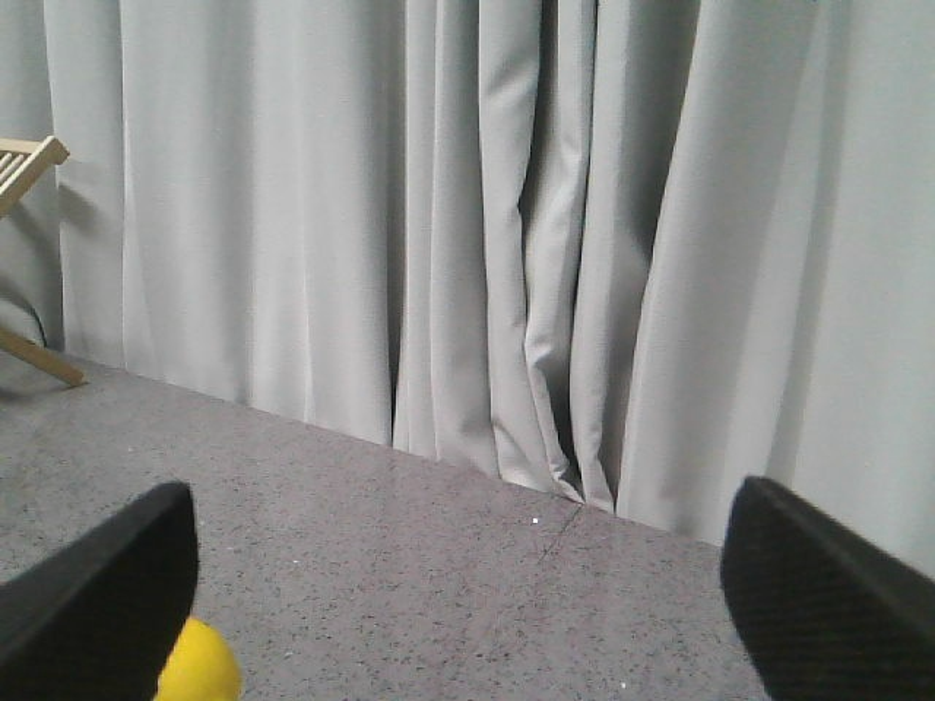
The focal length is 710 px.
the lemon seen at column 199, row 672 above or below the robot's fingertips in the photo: below
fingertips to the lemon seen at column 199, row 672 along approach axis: 5.8 in
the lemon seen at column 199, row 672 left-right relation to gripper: left
